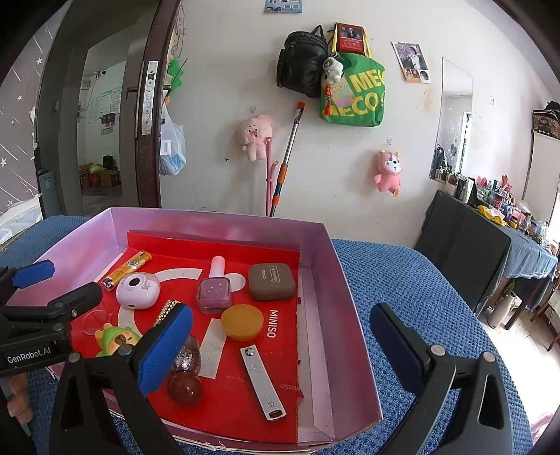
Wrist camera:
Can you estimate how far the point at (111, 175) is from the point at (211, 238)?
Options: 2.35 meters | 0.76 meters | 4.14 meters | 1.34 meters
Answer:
4.14 meters
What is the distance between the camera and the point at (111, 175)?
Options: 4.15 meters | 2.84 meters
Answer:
2.84 meters
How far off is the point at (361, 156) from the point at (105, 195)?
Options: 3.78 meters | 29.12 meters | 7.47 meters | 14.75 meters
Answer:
3.78 meters
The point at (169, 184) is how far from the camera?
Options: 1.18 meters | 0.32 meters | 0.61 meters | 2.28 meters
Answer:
1.18 meters
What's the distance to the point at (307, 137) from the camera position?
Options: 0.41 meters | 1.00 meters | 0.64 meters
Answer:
1.00 meters
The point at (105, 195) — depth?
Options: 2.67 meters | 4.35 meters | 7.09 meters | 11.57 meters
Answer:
2.67 meters
